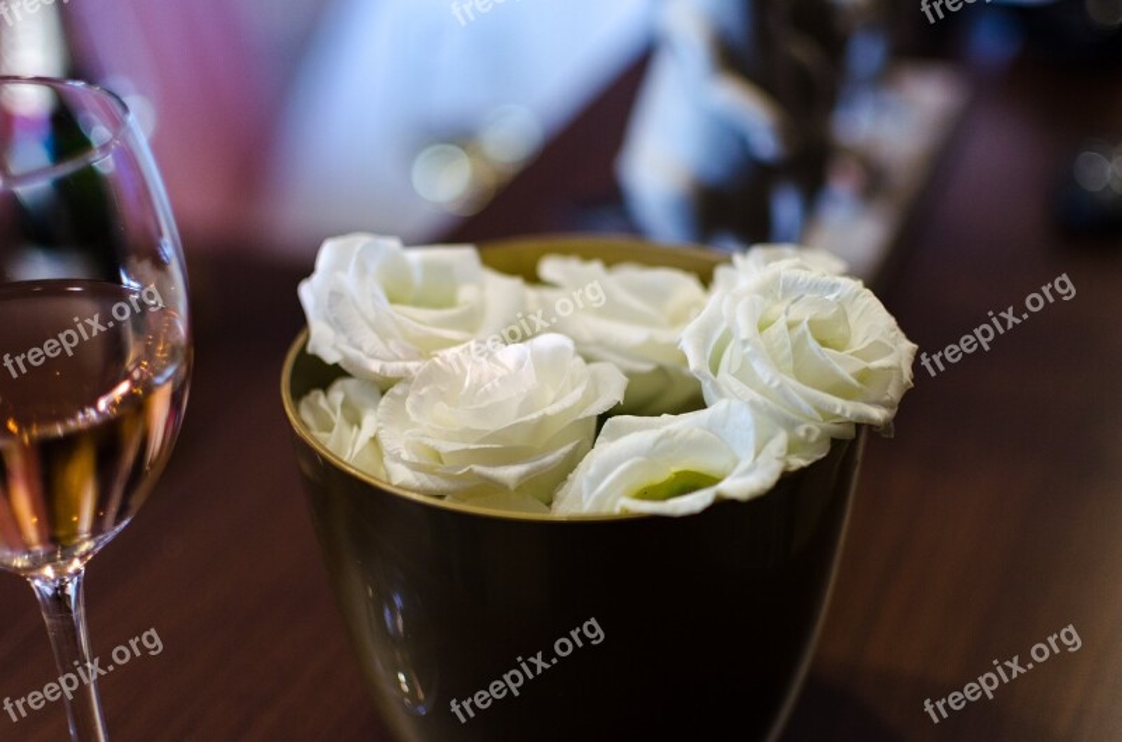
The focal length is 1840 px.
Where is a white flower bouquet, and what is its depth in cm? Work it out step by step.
Pixel: (593, 373)
Opposite edges: (307, 348), (909, 378)
Size in the image = √((909 - 307)² + (378 - 348)²) = 603 px
Real size ≈ 15.0 cm
Distance = focal length × real size / size in the image = 1840 × 15.0 / 603 = 45.8 cm
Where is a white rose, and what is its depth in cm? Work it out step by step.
Pixel: (497, 421)
Opposite edges: (387, 452), (626, 385)
Size in the image = √((626 - 387)² + (452 - 385)²) = 248 px
Real size ≈ 6.1 cm
Distance = focal length × real size / size in the image = 1840 × 6.1 / 248 = 45.3 cm
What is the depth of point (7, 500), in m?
0.438
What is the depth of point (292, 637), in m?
0.561
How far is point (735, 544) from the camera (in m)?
0.443
